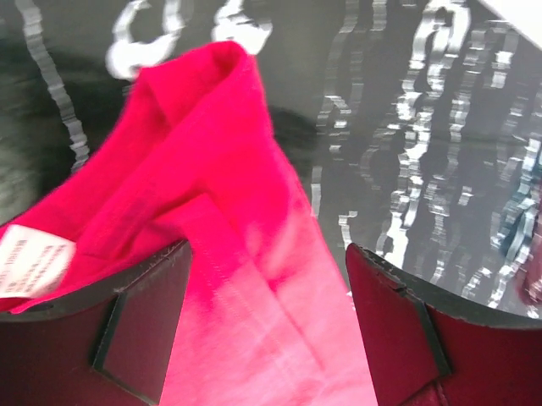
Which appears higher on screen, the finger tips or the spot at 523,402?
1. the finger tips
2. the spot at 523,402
1.
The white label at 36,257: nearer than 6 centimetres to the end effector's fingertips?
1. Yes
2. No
2.
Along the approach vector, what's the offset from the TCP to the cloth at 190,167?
1.6 centimetres.
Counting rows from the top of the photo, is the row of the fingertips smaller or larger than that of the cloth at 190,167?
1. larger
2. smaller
1.
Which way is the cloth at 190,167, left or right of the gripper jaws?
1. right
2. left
2.
